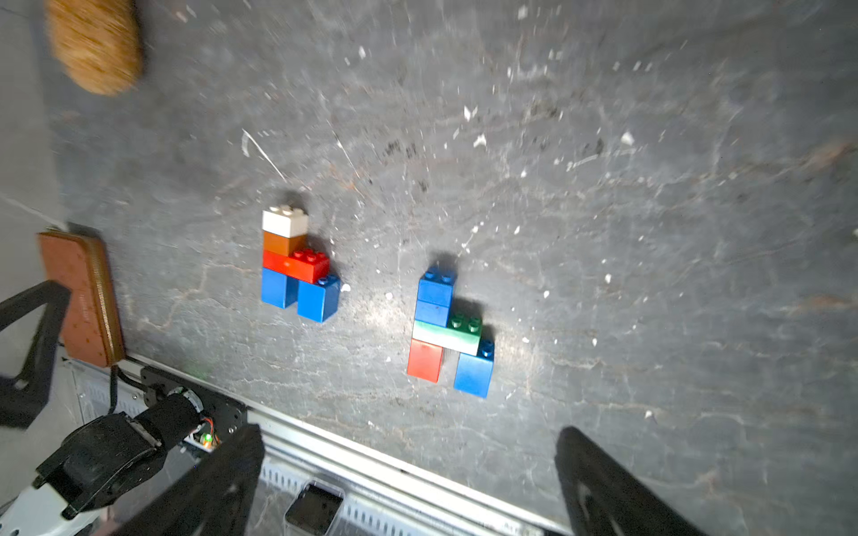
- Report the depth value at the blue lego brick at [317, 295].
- Around 314 millimeters.
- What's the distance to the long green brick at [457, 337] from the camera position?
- 280 millimeters, roughly.
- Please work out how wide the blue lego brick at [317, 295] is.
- The blue lego brick at [317, 295]: about 41 millimeters.
